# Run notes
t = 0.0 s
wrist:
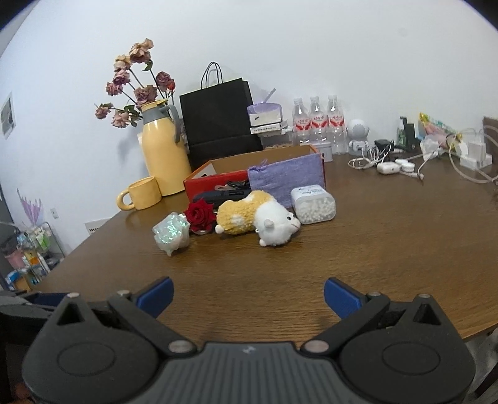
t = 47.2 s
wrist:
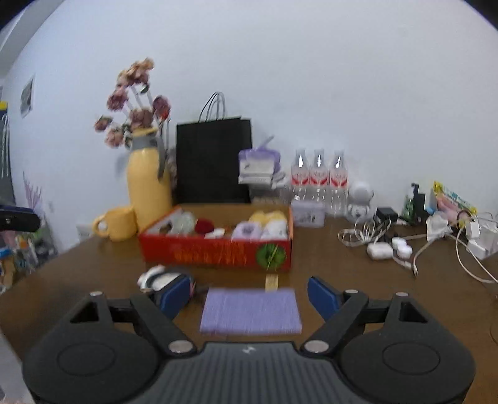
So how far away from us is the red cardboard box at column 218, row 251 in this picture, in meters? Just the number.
0.442
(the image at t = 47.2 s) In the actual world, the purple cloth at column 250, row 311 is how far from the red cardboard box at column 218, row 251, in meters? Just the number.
0.150
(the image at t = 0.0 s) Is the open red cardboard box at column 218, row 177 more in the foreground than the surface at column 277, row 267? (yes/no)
No
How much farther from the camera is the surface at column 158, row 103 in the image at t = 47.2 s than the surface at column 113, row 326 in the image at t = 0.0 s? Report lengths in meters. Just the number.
0.541
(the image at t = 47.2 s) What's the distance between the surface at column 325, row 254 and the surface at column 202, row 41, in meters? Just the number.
0.853
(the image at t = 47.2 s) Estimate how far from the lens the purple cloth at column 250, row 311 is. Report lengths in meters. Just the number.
0.328
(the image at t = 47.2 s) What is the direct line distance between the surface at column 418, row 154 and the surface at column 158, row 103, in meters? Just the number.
0.869
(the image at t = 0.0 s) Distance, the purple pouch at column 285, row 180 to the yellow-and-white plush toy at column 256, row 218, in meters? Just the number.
0.115
